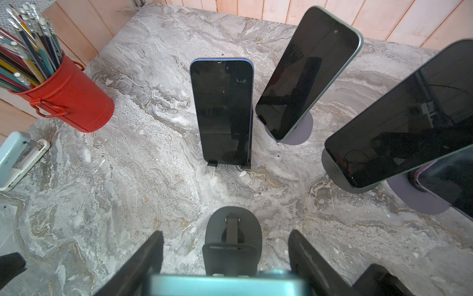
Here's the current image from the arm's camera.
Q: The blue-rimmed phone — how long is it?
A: about 0.144 meters
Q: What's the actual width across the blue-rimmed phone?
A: about 0.072 meters
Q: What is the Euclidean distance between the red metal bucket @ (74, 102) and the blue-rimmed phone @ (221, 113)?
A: about 0.275 meters
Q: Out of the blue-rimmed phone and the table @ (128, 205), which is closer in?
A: the blue-rimmed phone
